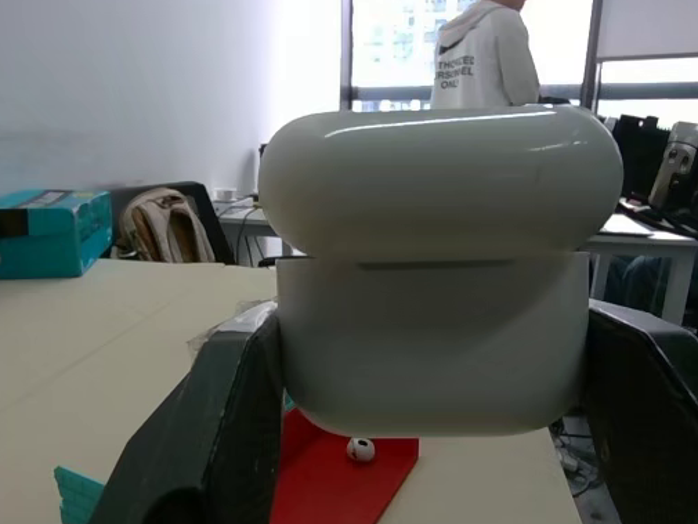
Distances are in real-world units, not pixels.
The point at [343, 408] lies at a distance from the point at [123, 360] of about 47.4 centimeters.
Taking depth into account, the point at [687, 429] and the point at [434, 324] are 3.7 centimeters apart.
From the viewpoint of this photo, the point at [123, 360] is 50.7 centimeters away.
